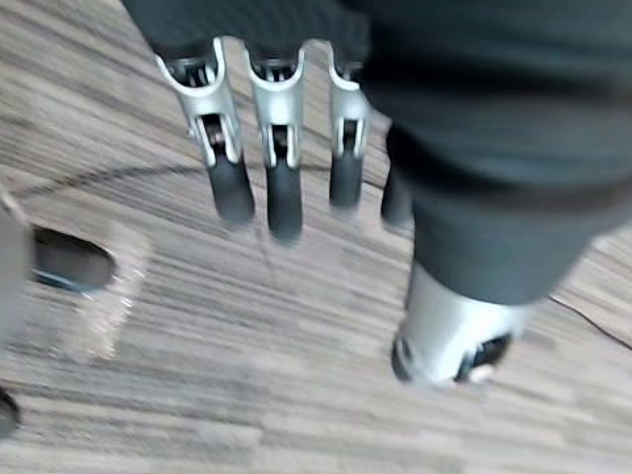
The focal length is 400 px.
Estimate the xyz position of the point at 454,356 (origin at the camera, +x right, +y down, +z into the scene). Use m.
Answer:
(0.069, 0.059, 0.195)

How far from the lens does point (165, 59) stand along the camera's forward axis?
0.351ft

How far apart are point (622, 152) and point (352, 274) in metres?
0.613

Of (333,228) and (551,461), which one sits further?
(551,461)

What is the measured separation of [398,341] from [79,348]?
0.510 m

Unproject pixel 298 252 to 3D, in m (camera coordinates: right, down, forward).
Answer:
(-0.029, 0.025, 0.673)

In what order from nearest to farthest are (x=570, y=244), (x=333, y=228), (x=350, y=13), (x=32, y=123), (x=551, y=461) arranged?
(x=350, y=13), (x=570, y=244), (x=32, y=123), (x=333, y=228), (x=551, y=461)

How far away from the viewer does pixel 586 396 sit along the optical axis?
0.971m

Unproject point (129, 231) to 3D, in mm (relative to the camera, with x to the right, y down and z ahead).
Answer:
(-262, -8, 572)

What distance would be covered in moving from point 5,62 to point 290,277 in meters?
0.465

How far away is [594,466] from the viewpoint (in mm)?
975

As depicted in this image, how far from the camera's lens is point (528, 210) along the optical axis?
12.1cm

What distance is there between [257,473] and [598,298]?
3.009ft

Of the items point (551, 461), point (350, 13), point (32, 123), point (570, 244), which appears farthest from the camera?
point (551, 461)

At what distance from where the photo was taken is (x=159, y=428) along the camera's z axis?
1.948 ft

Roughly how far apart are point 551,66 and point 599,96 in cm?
2.2

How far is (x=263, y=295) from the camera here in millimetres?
654

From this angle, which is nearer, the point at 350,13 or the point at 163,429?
the point at 350,13

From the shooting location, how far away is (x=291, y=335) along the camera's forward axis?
67.1 centimetres

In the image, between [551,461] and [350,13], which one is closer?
[350,13]

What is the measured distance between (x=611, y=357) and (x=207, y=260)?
104.9 centimetres

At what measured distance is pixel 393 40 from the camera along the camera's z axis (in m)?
0.084

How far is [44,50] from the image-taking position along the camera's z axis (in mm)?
519
